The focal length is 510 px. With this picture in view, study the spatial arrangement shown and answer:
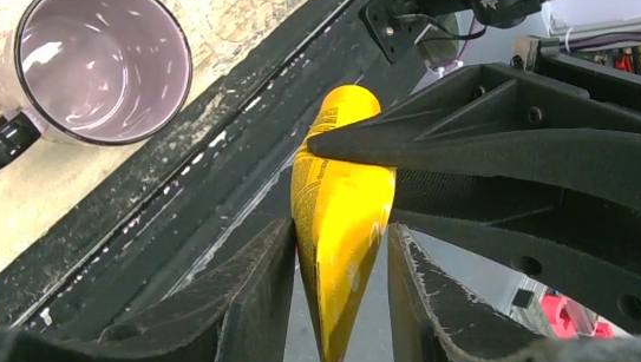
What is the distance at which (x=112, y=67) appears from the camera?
1.138 ft

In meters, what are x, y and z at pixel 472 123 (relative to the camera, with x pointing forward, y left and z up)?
(0.172, -0.053, 0.020)

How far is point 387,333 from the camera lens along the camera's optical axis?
569 millimetres

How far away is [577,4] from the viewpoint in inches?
29.93

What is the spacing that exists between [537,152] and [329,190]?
0.06 meters

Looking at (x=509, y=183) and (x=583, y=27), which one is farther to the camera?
(x=583, y=27)

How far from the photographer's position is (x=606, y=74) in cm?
16.5

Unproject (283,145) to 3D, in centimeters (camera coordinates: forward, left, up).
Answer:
(46.0, 3.2, 3.2)

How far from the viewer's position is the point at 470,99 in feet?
0.62

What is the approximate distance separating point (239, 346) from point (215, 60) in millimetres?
334

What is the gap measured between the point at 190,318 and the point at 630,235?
0.447 ft

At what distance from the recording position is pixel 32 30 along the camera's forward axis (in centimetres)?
31.0

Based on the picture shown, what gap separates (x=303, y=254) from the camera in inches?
5.27

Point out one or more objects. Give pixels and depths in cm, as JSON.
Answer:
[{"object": "yellow toothpaste", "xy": [338, 202], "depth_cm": 13.9}]

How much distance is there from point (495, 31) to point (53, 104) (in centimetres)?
56.3

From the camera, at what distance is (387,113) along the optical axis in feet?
0.60

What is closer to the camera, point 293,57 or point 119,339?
point 119,339

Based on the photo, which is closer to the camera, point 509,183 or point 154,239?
point 509,183
